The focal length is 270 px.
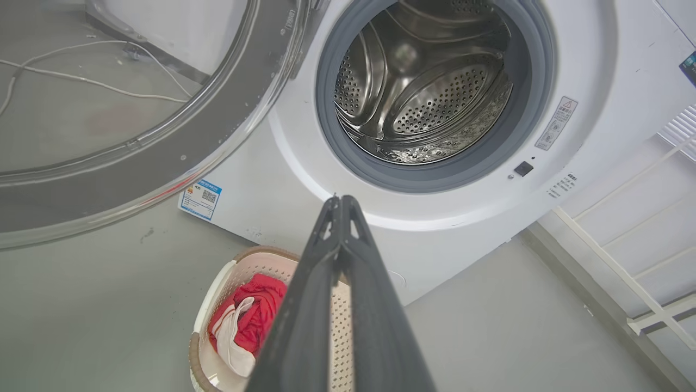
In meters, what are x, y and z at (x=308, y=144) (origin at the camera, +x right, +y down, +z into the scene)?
(-0.067, -0.078, 0.472)

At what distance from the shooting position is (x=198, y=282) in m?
0.533

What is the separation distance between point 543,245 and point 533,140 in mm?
1566

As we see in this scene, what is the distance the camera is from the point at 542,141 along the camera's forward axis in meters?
0.419

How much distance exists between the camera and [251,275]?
50.8 cm

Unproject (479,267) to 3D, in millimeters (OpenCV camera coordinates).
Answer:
(564, 333, 1115)

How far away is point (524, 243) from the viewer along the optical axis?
1522 mm

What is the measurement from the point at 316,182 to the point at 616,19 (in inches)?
19.04

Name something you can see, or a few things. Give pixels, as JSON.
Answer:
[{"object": "thin white cable", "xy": [98, 83]}]

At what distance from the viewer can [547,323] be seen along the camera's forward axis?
3.537 feet

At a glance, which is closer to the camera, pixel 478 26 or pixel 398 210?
pixel 398 210

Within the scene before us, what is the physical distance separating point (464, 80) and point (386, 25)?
0.840ft

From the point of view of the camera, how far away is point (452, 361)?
2.357 ft

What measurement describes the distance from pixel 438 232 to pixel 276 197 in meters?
0.330

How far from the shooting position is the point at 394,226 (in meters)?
0.541

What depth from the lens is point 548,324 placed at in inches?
42.44

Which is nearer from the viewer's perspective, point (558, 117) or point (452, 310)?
point (558, 117)

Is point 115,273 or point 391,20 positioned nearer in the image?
point 115,273
